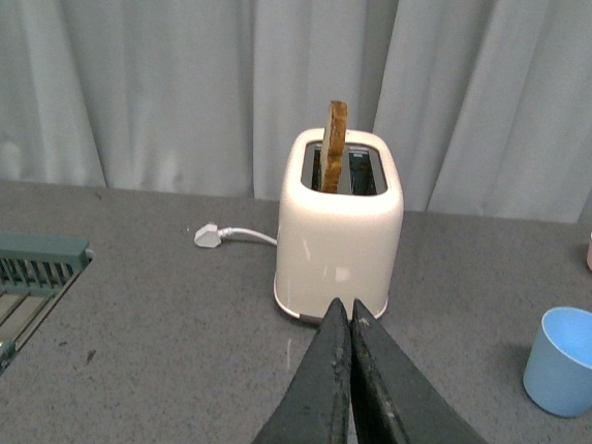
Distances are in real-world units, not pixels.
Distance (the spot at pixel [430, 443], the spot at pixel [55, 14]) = 74cm
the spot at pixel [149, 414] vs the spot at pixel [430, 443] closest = The spot at pixel [430, 443]
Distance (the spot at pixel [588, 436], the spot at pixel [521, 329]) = 13cm
